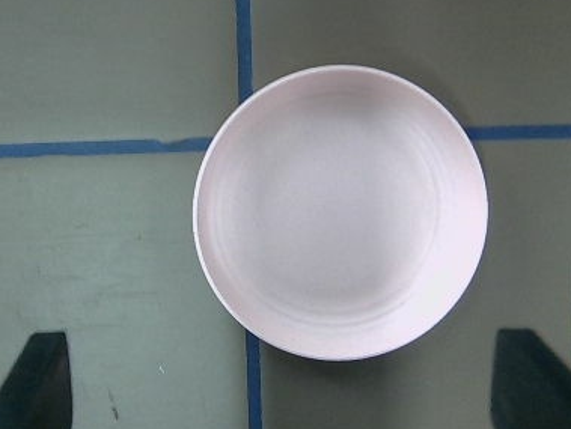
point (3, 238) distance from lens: 486 mm
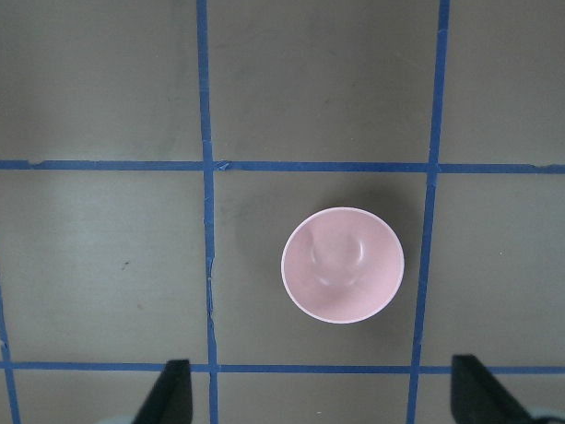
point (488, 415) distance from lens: 118 mm
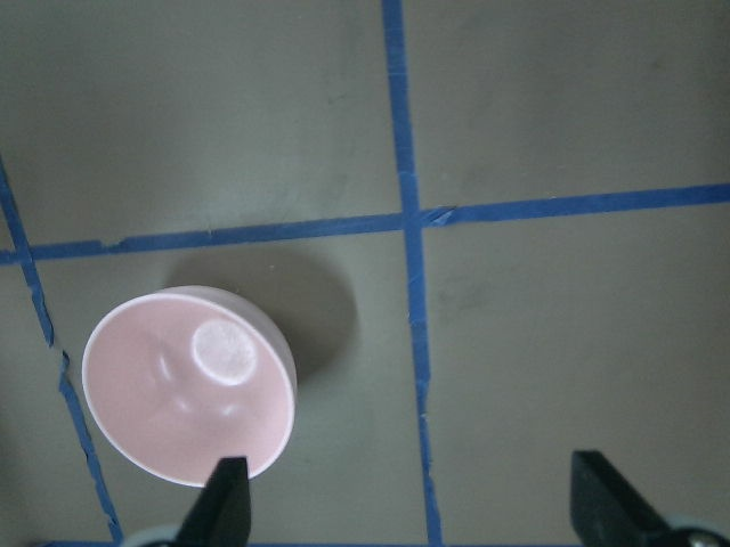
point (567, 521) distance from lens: 349 mm
